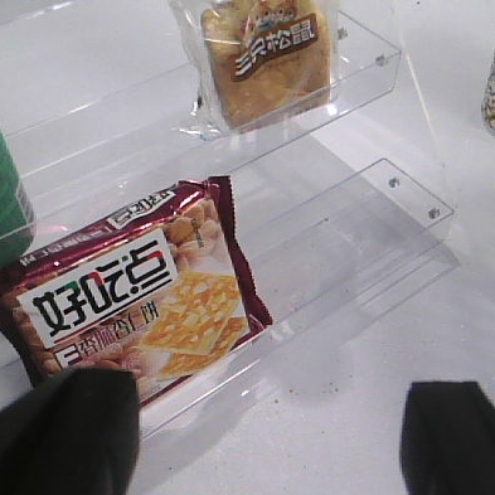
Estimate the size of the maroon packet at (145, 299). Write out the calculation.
Actual size ≈ 13.7 cm
Edges: (22, 360), (241, 253)
Size in the image = √((241 − 22)² + (360 − 253)²) = 244 px
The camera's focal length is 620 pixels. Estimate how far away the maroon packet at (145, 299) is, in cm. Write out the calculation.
Distance from the camera = focal length × actual size ÷ size in the image = 620 × 13.7 ÷ 244 = 34.8 cm
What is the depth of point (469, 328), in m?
0.444
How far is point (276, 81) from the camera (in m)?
0.383
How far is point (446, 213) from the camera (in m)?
0.514
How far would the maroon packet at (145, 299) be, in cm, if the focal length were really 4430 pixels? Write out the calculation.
Distance from the camera = focal length × actual size ÷ size in the image = 4430 × 13.7 ÷ 244 = 248.7 cm
